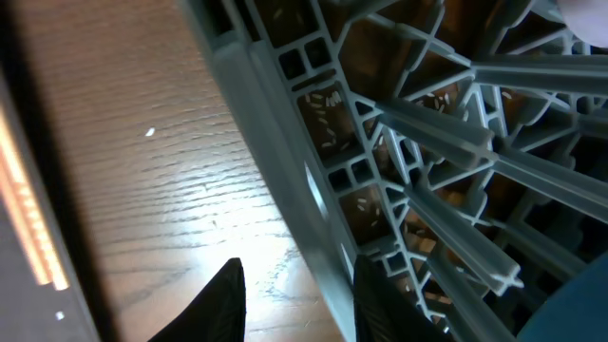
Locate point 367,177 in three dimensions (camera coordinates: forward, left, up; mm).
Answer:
(175, -37, -4)

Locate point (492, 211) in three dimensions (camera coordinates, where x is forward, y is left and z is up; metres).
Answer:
(0.199, -0.124, -0.027)

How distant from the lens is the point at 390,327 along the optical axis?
0.213 feet

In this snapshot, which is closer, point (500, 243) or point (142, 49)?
point (142, 49)

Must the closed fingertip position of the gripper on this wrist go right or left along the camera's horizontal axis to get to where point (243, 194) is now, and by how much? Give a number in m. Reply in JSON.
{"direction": "left", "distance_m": 0.035}

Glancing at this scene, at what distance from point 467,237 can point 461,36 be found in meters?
0.11

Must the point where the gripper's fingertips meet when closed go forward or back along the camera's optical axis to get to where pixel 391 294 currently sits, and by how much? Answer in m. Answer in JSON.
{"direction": "back", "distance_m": 0.025}

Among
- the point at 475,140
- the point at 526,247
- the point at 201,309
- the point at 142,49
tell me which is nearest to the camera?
the point at 201,309

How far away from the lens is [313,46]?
0.16m

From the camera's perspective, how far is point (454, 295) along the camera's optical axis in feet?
0.55

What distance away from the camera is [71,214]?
7.23 inches

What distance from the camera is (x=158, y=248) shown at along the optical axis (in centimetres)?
19.7

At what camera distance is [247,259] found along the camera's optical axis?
0.21 metres

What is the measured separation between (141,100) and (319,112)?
98 millimetres

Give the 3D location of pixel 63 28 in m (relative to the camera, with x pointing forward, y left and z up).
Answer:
(0.151, 0.118, 0.070)

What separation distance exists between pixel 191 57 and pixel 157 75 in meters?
0.02

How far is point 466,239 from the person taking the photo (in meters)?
0.12

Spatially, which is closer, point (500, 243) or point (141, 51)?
point (141, 51)

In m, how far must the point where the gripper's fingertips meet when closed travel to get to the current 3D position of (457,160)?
0.07

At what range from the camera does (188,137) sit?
0.17 meters

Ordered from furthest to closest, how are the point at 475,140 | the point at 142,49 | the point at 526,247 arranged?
the point at 526,247
the point at 142,49
the point at 475,140

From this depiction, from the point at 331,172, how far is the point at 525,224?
0.413ft

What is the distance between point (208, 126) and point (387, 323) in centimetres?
14.2

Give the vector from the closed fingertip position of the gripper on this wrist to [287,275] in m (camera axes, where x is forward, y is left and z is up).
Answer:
(0.119, 0.009, -0.038)

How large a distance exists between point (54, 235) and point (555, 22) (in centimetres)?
30.1

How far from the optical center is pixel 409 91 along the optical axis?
0.17m
